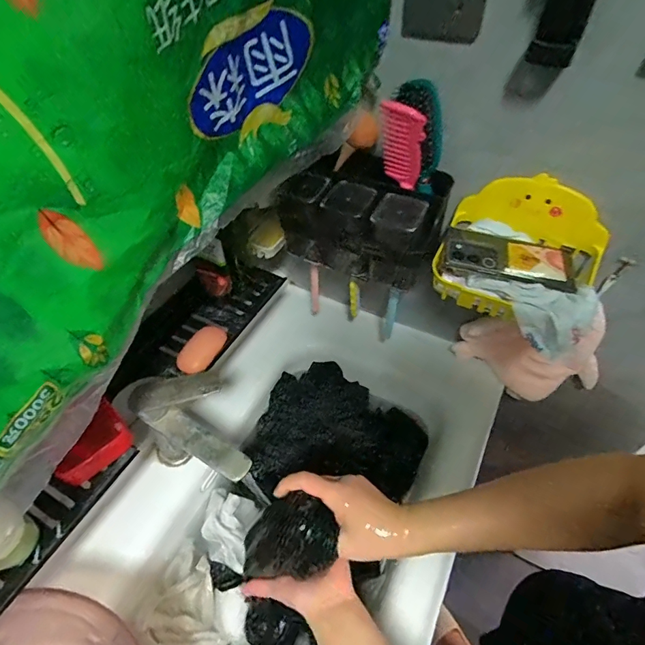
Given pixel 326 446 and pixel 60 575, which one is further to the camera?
pixel 326 446

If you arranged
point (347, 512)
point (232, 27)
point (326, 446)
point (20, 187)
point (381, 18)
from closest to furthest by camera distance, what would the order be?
1. point (20, 187)
2. point (232, 27)
3. point (347, 512)
4. point (381, 18)
5. point (326, 446)

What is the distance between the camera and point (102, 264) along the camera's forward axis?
0.313 meters

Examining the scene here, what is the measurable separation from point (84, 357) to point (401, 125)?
15.66 inches

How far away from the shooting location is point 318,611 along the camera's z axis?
1.358 feet

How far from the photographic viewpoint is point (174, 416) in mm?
554

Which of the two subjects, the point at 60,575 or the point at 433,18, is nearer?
the point at 433,18

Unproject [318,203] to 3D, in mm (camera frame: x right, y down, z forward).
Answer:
(-5, -158, 554)

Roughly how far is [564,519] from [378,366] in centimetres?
46.2

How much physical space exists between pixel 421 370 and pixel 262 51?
0.573m

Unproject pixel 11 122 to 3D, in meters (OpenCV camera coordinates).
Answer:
(-0.175, -0.113, 0.236)

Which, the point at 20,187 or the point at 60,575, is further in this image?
the point at 60,575

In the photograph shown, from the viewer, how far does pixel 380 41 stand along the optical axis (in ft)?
1.594

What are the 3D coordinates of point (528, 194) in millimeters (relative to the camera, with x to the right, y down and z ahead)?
(263, -164, 535)

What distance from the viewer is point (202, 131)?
1.239 ft

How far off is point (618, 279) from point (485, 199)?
204 mm

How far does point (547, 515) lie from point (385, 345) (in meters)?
0.466

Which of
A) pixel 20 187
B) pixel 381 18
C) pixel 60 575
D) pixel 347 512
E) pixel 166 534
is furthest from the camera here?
pixel 166 534

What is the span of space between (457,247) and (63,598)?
610mm

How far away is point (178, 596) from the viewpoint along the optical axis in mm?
584

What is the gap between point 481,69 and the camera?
0.511 meters

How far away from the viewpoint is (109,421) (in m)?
0.513

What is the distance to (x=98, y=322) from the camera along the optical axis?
0.321m
